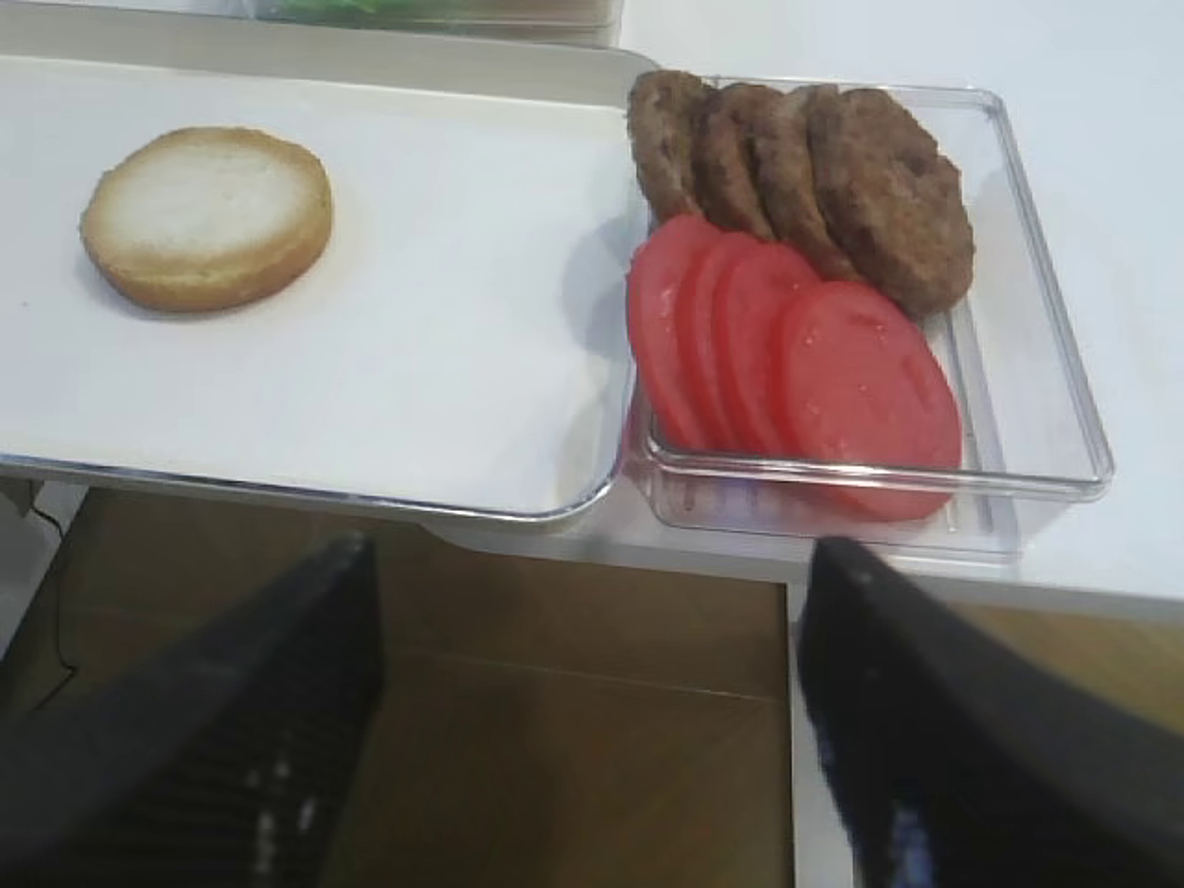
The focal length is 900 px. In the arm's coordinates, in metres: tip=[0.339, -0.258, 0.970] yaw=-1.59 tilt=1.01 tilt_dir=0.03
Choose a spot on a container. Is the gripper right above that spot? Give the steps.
Container: at (1038, 457)
Where the gripper would land: (631, 837)
Gap right in the image ≈ 0.142 m
Gap up in the image ≈ 0.120 m
Image right, in the arm's axes = (cos(yaw), sin(yaw)) = (cos(-1.59), sin(-1.59)) = (-0.019, -1.000)
Image up, in the arm's axes = (-sin(yaw), cos(yaw)) = (1.000, -0.019)
Move = gap right × image right + gap up × image up = 0.142 × (-0.019, -1.000) + 0.120 × (1.000, -0.019) = (0.117, -0.144) m
New position = tip + move = (0.339, -0.258) + (0.117, -0.144) = (0.456, -0.402) m
Distance to move = √(0.117² + (-0.144)²) = 0.186 m
Lined up (within 0.02 m)? 0.186 ≥ 0.02, so no
